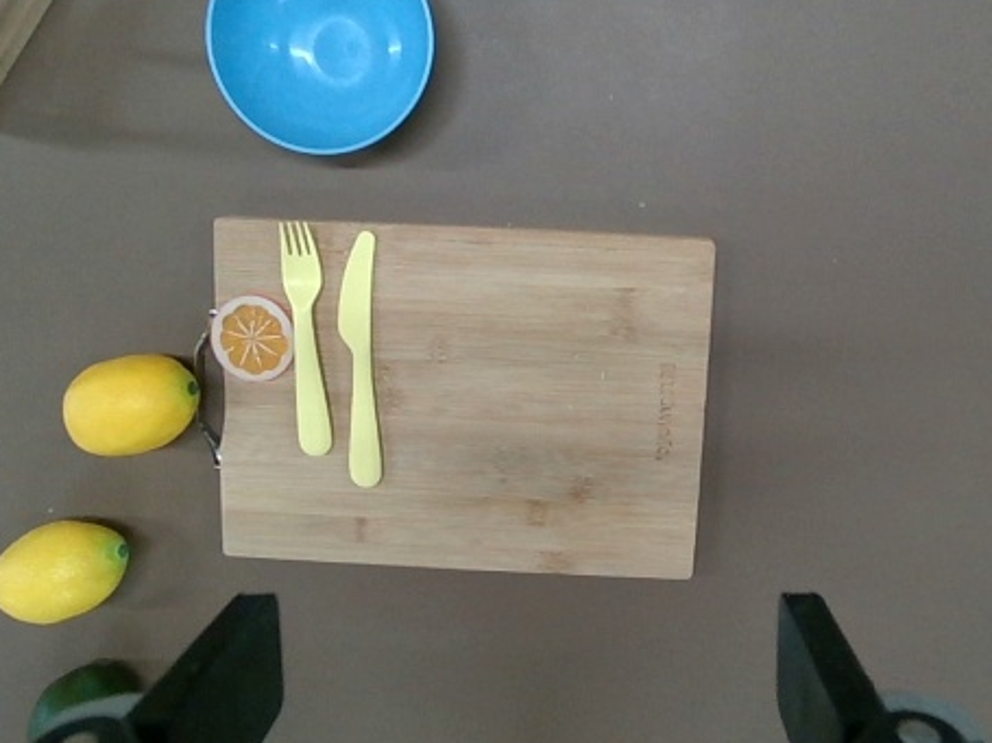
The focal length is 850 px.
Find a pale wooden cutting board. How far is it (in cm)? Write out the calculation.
Position in the image: (463, 397)
Edges: (204, 386), (703, 409)
Apparent size = √((703 - 204)² + (409 - 386)²) = 500 px
Physical size ≈ 34.1 cm
Depth = focal length · physical size / apparent size = 850 · 34.1 / 500 = 58.0 cm
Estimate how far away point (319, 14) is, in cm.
52.8
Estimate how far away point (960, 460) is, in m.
0.584
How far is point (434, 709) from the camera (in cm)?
61.8
